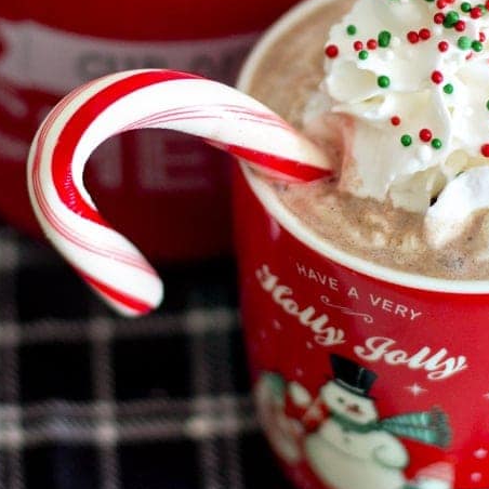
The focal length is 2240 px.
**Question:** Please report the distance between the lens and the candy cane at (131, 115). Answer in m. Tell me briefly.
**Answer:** 0.397 m or so.

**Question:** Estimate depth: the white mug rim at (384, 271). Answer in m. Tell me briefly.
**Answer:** Close to 0.391 m.

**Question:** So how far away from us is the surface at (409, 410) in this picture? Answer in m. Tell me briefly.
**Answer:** The camera is 0.413 m from the surface at (409, 410).

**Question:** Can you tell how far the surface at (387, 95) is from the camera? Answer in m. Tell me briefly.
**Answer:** 0.403 m.

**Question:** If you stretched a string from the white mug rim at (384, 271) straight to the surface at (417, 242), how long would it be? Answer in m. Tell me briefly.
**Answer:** Roughly 0.009 m in a straight line.

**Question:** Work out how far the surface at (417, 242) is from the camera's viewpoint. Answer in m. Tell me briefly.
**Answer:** About 0.396 m.

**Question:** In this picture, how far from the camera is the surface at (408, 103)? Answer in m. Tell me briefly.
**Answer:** The depth is 0.404 m.

